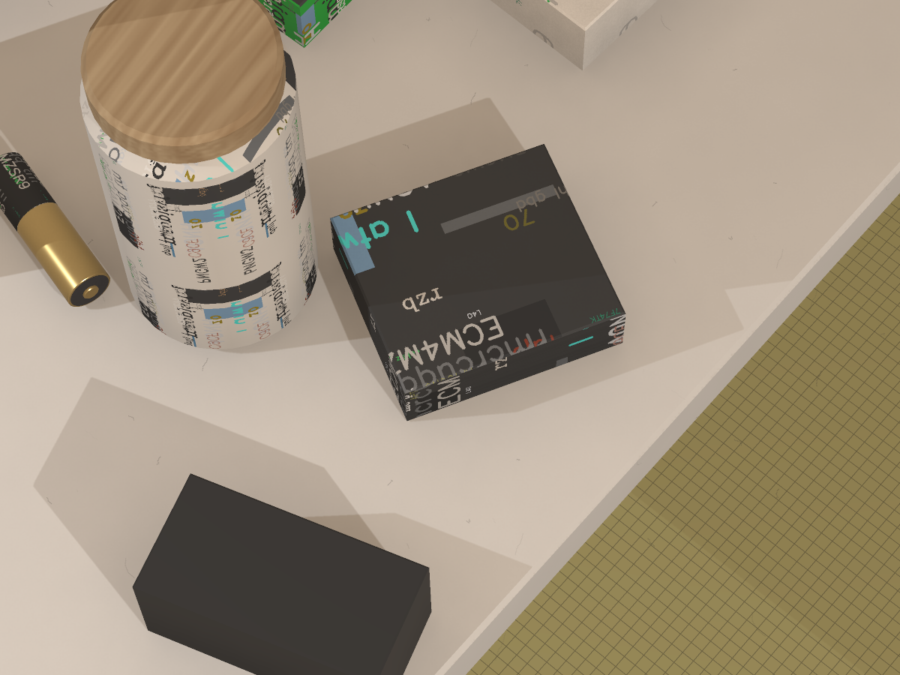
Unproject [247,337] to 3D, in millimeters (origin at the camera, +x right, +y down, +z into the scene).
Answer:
(-75, 0, 906)

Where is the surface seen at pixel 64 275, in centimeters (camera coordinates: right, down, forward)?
(-14.4, -2.3, 91.3)

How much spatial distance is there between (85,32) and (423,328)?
0.660 feet

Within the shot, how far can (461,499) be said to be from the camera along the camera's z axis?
0.889 metres

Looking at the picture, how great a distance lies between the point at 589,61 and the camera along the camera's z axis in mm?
968

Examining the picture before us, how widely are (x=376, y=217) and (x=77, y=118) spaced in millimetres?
136

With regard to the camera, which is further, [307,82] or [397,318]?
[307,82]

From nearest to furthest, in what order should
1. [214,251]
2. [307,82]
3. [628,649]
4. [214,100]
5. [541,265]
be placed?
[214,100] → [214,251] → [541,265] → [307,82] → [628,649]

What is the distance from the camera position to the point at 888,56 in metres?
0.972

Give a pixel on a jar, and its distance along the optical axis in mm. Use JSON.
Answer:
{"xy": [202, 165], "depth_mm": 799}

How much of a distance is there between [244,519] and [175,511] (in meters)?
0.024

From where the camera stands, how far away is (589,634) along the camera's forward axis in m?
1.579

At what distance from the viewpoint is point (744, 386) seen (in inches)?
65.18

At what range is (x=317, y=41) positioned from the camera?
0.978m

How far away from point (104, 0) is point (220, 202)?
0.672 feet

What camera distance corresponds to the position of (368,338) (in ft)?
3.014

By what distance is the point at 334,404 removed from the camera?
2.975ft

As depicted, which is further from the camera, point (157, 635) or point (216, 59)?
point (157, 635)
